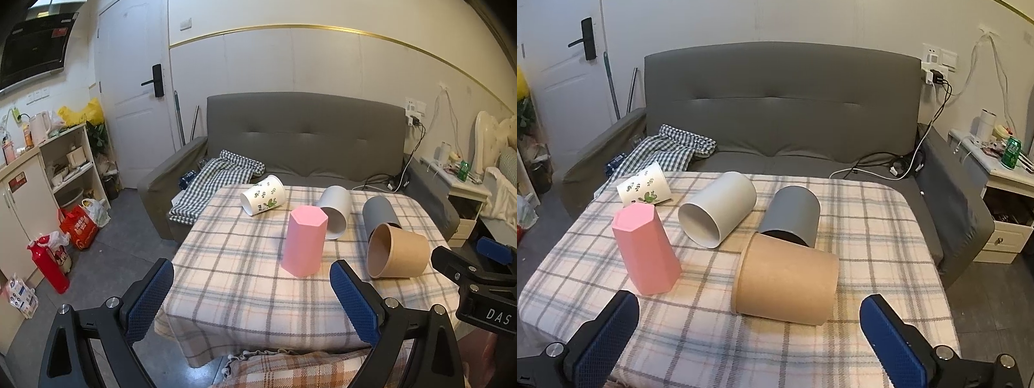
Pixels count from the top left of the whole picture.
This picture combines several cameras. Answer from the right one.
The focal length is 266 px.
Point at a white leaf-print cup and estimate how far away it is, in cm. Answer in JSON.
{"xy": [644, 189], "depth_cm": 39.7}
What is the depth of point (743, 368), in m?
0.219
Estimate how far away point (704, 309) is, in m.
0.276
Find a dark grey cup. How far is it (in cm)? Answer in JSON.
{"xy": [792, 214], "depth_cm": 29.6}
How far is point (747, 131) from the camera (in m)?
1.009
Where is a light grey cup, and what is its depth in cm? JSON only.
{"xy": [719, 208], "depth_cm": 32.4}
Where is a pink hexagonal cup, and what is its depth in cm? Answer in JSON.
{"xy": [645, 249], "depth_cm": 25.7}
